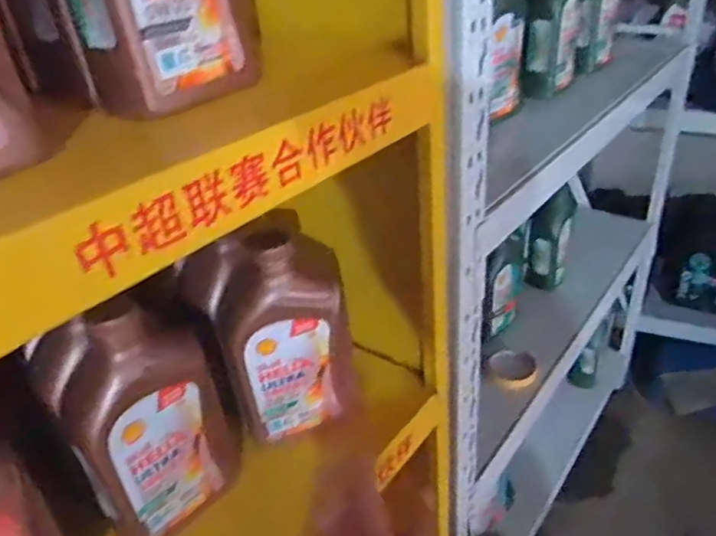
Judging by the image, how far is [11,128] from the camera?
1.072 feet

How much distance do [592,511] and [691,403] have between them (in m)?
0.56

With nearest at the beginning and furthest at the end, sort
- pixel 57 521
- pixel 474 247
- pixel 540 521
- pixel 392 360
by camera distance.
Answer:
pixel 57 521
pixel 474 247
pixel 392 360
pixel 540 521

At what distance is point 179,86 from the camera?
1.332 ft

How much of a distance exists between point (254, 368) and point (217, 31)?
29.0 centimetres

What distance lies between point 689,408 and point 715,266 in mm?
443

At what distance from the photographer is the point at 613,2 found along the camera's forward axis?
1.06 meters

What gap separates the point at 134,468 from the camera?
1.594 feet

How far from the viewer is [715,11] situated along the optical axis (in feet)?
4.96

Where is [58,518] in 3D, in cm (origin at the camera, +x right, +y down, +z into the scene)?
(-23.4, 19.7, 48.0)

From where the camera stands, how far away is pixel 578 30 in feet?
3.36

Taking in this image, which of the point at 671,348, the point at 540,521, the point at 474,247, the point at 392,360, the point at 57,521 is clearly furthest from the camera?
the point at 671,348

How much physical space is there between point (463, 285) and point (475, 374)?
149 millimetres

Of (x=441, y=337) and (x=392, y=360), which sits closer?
(x=441, y=337)

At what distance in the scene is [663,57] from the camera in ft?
4.56

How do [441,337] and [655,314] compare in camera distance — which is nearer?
[441,337]

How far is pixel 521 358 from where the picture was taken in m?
1.05

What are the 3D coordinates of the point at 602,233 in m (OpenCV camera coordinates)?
(0.655, -0.091, 1.592)

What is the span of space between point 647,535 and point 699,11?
3.919 ft

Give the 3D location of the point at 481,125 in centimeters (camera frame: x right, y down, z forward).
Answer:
(11.8, -13.5, 57.0)

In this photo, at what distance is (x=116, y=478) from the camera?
1.563 feet

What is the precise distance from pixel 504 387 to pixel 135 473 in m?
0.69

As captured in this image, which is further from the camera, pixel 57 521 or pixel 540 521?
pixel 540 521
